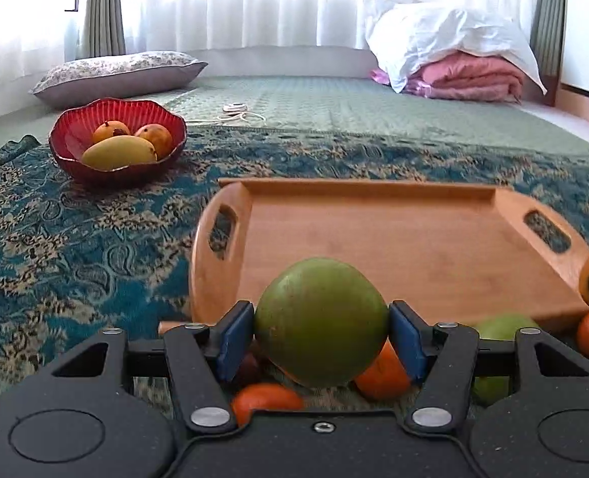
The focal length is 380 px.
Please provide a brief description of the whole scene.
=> A dark gripper with blue-grey pads holds a round green fruit, with several orange and green items close behind it. Beyond them are a wooden tray with two handles and a red bowl containing yellow and orange fruit. In the background there are pillows, folded pink bedding and pale curtains.
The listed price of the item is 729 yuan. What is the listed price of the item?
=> The listed price of the item is 729 yuan.
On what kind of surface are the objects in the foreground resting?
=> A patterned teal cloth
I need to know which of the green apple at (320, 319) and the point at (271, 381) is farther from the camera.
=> The point at (271, 381).
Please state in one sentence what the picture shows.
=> The picture shows a black gripper holding a round green fruit in front of an empty wooden tray, with a red bowl of fruit nearby.
